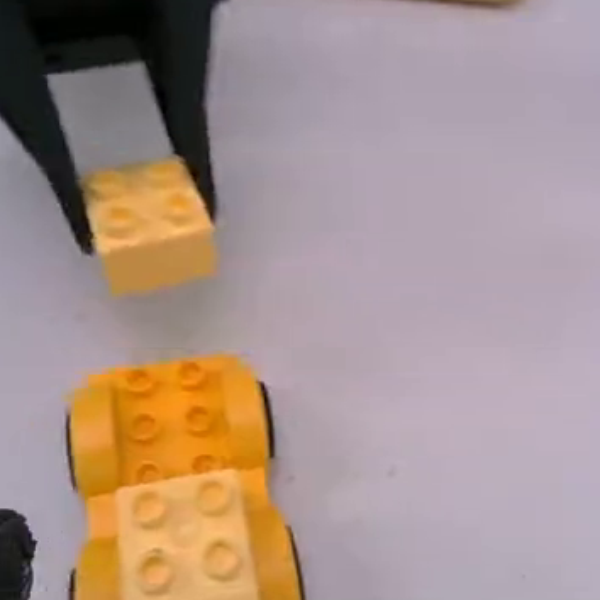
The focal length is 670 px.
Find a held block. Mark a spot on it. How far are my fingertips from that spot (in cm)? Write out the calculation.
Where the fingertips would meet: at (352, 544), depth ~ 9.5 cm
Held block: at (150, 229), depth ~ 18.3 cm
Forward = object depth - fingertip depth = 18.3 - 9.5 = 8.8 cm
Right of the fingertips ~ -5.5 cm
Down from the fingertips ~ -5.5 cm
Distance = sqrt(forward**2 + right**2 + down**2) = sqrt(8.8**2 + (-5.5)**2 + (-5.5)**2) = 11.7 cm
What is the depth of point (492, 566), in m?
0.214
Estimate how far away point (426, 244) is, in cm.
29.3
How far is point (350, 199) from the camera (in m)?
0.302
